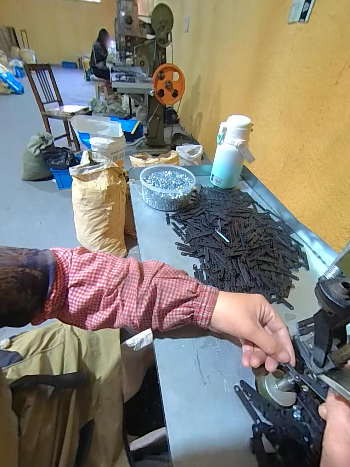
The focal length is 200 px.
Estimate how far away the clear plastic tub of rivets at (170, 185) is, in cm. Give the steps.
Edge pixels: (141, 187), (195, 187)
Actual size: about 15.7 cm
Size in pixels = 195 - 141 = 54 px
Distance from the camera = focal length * actual size / size in pixels = 200 * 15.7 / 54 = 58.1 cm
